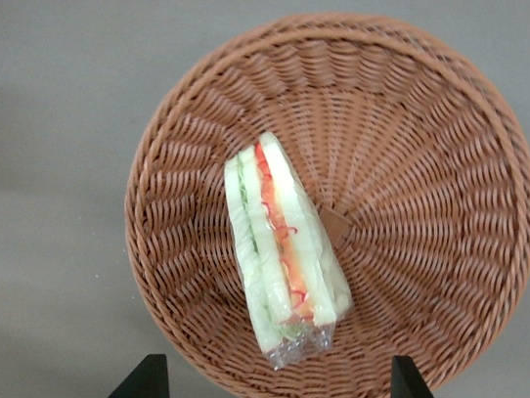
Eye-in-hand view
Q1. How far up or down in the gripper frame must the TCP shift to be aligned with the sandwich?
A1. 4 centimeters up

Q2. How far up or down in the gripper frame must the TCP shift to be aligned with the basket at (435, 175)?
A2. 8 centimeters up

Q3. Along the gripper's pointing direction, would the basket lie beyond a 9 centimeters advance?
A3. yes

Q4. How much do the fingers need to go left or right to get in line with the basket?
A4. 11 centimeters to the right

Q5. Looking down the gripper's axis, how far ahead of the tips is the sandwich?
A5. 7 centimeters

